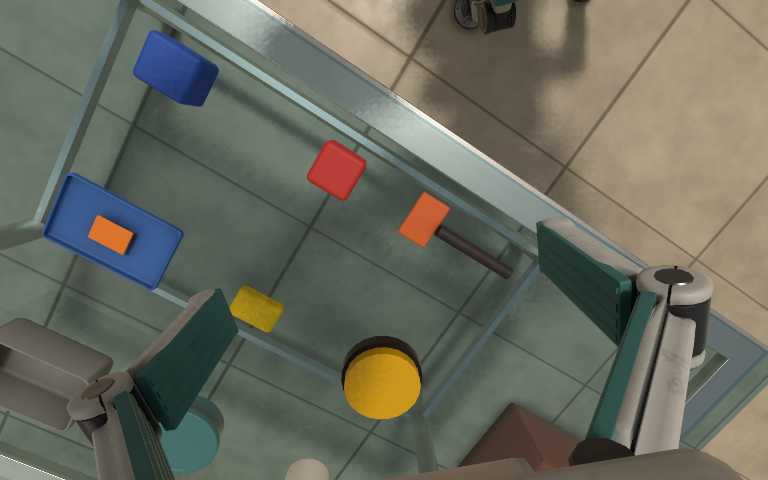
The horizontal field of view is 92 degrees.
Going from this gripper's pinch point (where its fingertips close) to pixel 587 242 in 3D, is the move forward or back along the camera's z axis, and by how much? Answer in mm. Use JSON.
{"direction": "back", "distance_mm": 38}

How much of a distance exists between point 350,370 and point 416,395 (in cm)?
9.5

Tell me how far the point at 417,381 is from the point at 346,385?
92 millimetres

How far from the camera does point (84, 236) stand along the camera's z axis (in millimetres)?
449

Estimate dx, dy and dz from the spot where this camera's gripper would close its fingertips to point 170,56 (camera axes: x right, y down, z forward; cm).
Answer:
(-20.4, -19.4, 18.6)

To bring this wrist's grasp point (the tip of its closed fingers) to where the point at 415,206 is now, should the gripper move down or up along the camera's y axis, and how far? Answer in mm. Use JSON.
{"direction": "up", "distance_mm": 58}

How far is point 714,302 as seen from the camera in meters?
1.351

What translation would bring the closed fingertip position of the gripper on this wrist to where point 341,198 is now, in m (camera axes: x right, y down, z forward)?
(-0.044, -0.063, 0.231)

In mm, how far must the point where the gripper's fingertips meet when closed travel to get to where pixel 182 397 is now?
89

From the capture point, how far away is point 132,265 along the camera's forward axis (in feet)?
1.514

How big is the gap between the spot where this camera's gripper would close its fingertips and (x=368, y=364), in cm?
33.3

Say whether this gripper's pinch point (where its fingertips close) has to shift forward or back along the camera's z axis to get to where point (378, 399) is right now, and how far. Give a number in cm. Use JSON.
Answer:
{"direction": "forward", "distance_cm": 31.7}

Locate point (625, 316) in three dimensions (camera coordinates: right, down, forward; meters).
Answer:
(0.073, 0.023, 0.112)

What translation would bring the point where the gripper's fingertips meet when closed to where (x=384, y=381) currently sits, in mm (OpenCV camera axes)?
(3, 166, 309)

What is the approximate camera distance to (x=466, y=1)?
3.233 ft

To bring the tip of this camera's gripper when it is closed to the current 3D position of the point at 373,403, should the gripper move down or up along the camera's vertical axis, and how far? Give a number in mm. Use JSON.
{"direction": "down", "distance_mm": 198}

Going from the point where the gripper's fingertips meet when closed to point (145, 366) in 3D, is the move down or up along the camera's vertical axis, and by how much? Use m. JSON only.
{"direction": "down", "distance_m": 0.024}

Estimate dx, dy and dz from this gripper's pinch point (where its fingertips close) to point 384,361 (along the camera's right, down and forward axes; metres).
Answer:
(0.003, 0.137, 0.301)

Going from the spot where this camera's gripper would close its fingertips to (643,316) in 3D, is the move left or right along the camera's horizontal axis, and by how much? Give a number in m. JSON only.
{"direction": "right", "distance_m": 0.067}

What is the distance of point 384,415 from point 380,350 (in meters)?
0.094
